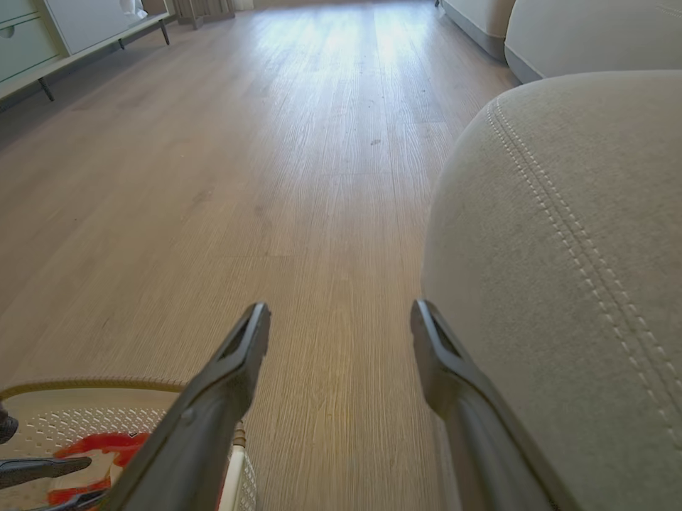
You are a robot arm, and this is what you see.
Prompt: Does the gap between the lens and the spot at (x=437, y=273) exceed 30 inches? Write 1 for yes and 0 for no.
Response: 0

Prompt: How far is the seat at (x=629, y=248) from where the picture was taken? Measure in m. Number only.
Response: 0.142

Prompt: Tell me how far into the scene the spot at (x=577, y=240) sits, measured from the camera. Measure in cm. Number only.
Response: 16.1

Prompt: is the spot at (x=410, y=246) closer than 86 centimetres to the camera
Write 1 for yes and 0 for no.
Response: 1

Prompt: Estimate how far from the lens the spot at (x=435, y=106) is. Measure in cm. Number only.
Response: 113.0

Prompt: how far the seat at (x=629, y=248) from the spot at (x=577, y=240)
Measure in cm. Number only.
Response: 2.1

